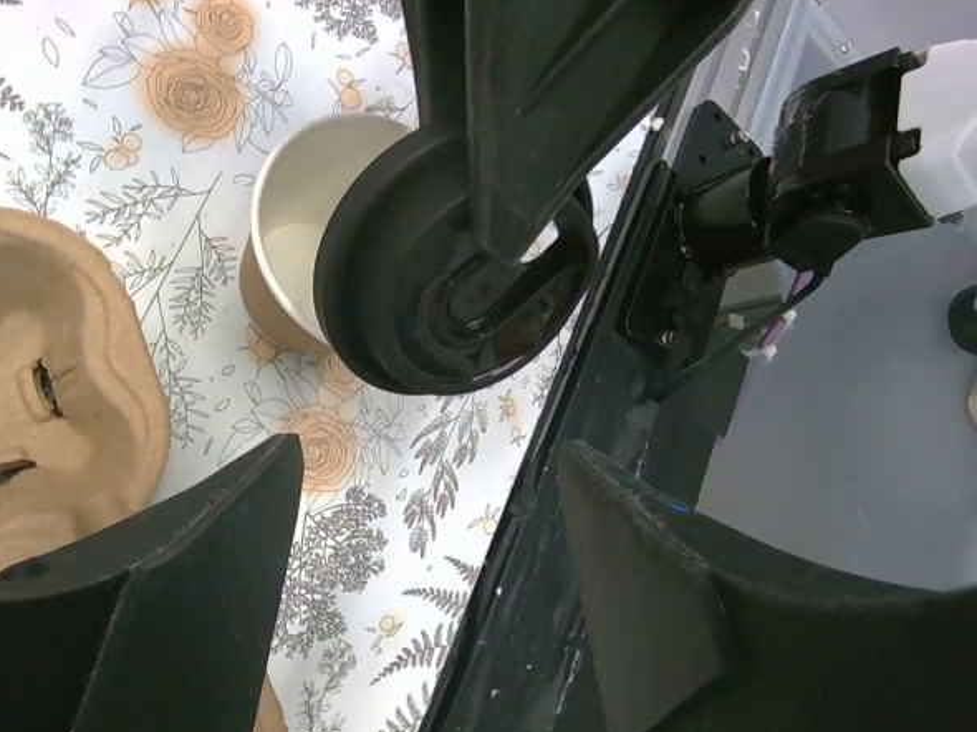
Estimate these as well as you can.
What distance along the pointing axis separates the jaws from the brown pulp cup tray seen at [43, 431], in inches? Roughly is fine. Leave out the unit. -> 2
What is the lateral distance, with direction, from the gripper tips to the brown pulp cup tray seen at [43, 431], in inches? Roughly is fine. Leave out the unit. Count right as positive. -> -5
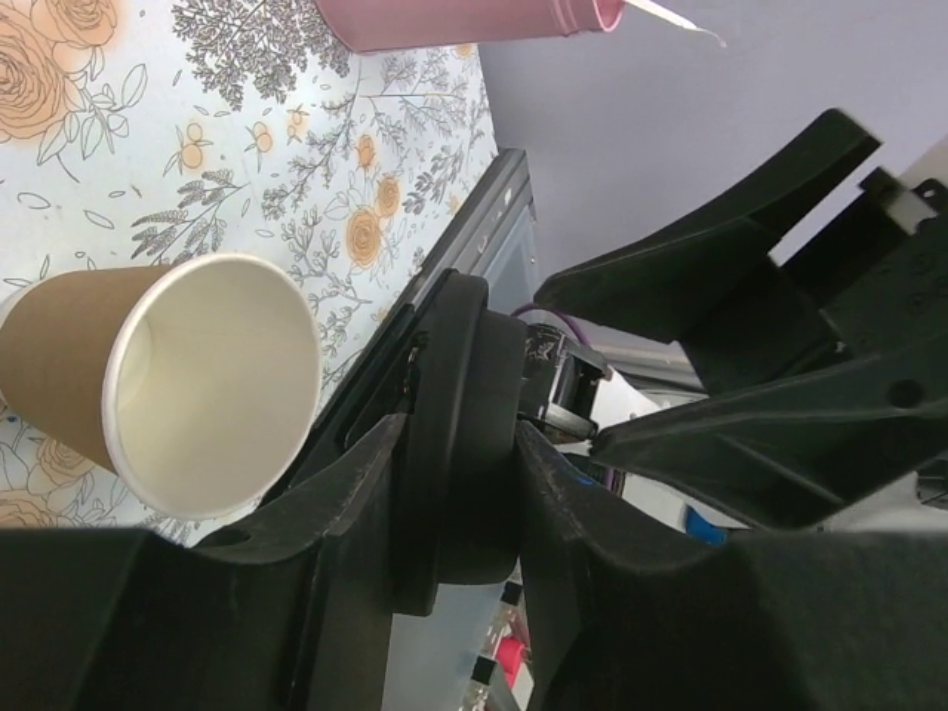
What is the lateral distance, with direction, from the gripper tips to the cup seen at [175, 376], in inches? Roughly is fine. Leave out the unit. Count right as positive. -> -5
